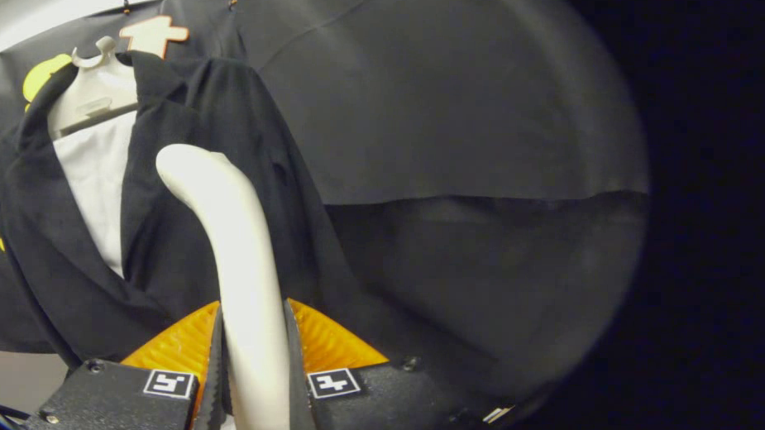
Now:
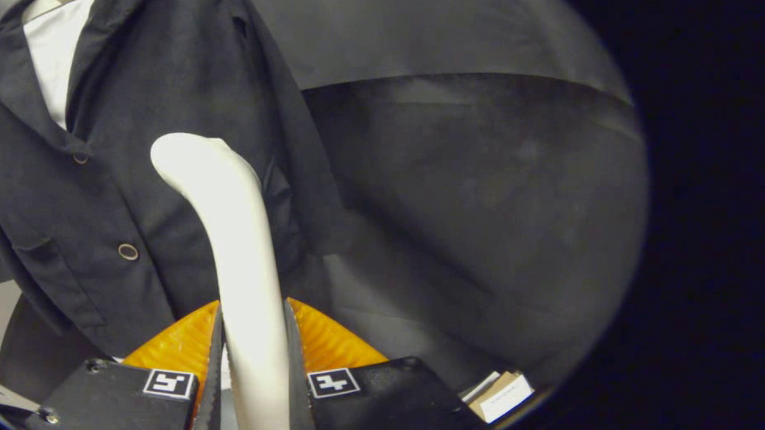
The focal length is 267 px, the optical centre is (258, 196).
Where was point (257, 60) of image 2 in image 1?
[296, 203]
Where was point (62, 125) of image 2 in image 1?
[110, 268]
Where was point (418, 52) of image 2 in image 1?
[448, 173]
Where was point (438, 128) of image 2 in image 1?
[460, 243]
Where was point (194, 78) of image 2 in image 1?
hidden
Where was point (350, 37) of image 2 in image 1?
[381, 152]
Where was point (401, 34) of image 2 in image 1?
[433, 153]
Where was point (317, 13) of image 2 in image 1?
[347, 121]
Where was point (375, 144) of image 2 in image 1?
[400, 253]
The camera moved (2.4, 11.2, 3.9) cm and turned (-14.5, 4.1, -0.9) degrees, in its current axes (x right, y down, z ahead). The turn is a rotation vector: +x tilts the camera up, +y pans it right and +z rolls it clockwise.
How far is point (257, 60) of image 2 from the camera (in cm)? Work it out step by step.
Same point in image 1: (296, 203)
Lens distortion: too large to triangulate
Depth ~ 27.5 cm
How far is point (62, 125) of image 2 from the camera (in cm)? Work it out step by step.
Same point in image 1: (110, 268)
Lens distortion: too large to triangulate
Depth ~ 21.7 cm
